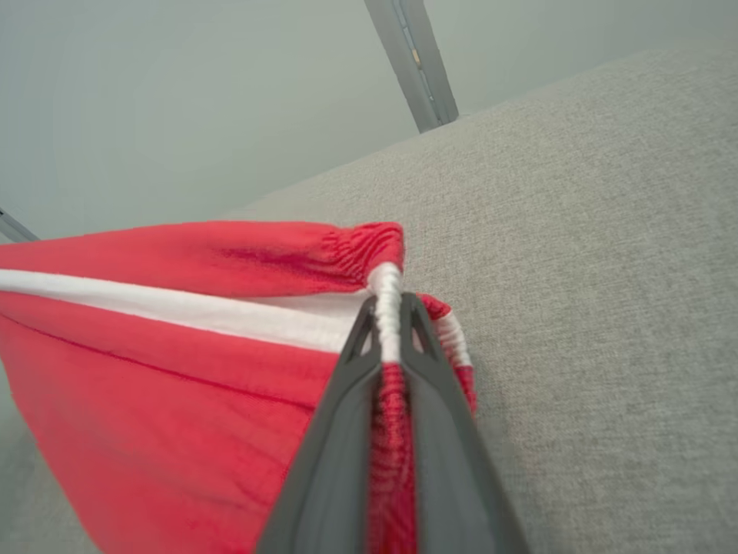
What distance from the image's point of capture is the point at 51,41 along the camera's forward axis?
0.613 meters

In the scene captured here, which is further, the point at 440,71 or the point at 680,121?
the point at 440,71

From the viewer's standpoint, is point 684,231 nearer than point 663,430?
No

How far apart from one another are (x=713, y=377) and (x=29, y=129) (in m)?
1.045

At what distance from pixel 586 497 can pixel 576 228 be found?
11.9 cm

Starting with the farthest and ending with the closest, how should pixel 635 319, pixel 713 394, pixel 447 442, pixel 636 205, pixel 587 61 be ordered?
pixel 587 61 → pixel 636 205 → pixel 635 319 → pixel 713 394 → pixel 447 442

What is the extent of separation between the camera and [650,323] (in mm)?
136

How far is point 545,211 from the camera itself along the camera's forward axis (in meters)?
0.197

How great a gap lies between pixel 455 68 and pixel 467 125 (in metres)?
0.332

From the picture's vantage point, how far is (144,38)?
59.8cm

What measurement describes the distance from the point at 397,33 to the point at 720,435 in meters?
0.620

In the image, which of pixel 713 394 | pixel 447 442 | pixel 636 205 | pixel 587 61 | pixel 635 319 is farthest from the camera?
pixel 587 61

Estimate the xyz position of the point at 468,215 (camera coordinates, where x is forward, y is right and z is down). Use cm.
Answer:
(22.3, 6.0, -3.6)

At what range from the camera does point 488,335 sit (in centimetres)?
16.3

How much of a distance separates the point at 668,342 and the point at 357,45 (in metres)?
0.601

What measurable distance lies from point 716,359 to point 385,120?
620 millimetres

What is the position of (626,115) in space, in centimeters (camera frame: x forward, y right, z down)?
(22.5, 15.9, -10.0)

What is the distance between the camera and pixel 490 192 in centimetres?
23.0

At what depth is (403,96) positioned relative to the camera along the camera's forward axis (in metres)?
0.627

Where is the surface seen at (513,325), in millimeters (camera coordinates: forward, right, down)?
(161, 63, 21)

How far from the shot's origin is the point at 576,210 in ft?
0.617

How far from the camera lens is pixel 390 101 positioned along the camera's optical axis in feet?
2.076
